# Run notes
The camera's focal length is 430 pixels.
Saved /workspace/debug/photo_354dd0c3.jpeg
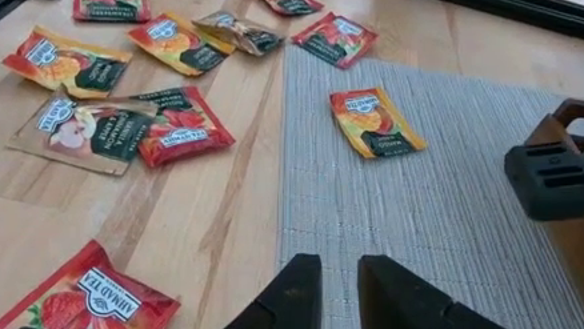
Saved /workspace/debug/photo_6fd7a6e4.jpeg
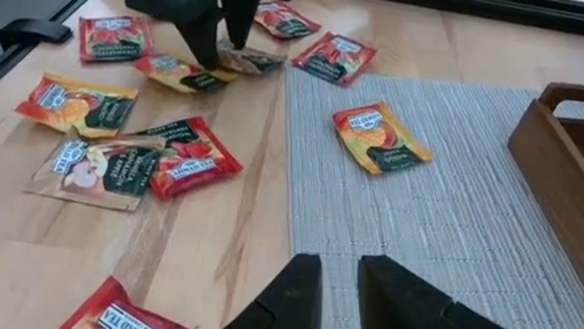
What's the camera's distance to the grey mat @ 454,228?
About 30 centimeters
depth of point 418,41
About 51 centimeters
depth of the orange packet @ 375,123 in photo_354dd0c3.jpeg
About 36 centimeters
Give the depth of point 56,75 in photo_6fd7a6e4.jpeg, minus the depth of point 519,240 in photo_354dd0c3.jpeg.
8 centimeters
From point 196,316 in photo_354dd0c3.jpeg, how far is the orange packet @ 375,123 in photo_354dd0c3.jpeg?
About 21 centimeters
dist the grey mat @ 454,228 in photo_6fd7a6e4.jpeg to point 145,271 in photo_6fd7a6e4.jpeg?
About 21 centimeters
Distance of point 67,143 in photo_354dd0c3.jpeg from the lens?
About 28 centimeters
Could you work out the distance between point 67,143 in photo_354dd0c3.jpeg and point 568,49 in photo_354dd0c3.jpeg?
About 60 centimeters
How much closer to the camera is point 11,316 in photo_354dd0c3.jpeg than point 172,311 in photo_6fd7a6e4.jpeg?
3 centimeters
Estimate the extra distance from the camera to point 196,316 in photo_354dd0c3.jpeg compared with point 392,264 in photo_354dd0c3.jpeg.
About 13 centimeters
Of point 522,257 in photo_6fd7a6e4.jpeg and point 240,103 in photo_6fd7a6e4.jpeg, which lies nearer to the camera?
Point 522,257 in photo_6fd7a6e4.jpeg
